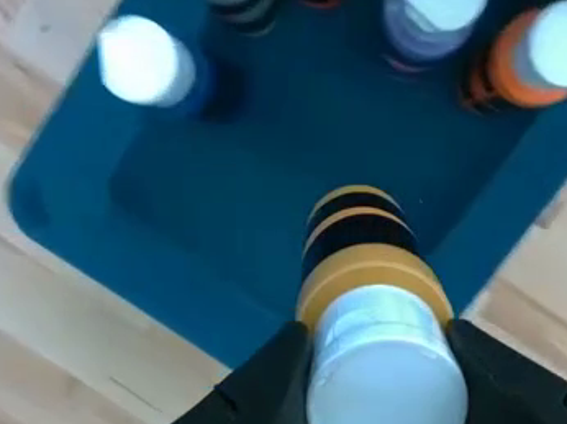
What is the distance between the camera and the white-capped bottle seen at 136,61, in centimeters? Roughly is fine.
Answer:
Maybe 17 cm.
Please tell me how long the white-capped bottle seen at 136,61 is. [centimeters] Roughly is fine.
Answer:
I'd guess 4 cm.
